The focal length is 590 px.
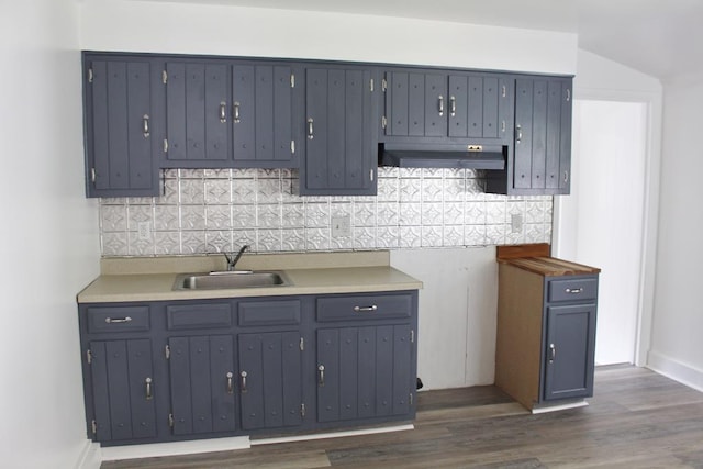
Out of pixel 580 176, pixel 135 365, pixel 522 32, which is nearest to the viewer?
pixel 135 365

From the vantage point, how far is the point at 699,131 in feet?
12.8

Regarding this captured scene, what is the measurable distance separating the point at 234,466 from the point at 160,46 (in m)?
2.17

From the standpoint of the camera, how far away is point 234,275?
3369 mm

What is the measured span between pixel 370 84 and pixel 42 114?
1.69 m

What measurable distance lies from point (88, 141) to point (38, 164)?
759 millimetres

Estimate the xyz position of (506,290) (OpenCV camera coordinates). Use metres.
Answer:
(1.02, 0.37, 3.82)

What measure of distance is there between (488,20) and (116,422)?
2942 millimetres

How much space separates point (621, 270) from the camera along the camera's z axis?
4.38m

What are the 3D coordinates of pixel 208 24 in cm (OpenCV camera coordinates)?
(-76, -111, 310)

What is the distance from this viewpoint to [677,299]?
412 cm

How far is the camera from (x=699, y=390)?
3879 mm

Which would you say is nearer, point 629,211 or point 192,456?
point 192,456

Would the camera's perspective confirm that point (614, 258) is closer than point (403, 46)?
No

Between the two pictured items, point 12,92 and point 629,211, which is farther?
point 629,211

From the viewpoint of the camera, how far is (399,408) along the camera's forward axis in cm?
322

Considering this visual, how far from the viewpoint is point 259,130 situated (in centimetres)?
319

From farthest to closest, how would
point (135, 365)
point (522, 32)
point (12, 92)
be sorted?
point (522, 32) > point (135, 365) > point (12, 92)

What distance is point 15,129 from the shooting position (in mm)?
2072

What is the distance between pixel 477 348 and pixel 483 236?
2.49 feet

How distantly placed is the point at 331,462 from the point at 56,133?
2010 mm

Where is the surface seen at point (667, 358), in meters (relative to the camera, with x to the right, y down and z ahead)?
(2.26, 0.89, 4.18)

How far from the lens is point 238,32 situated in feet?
10.3
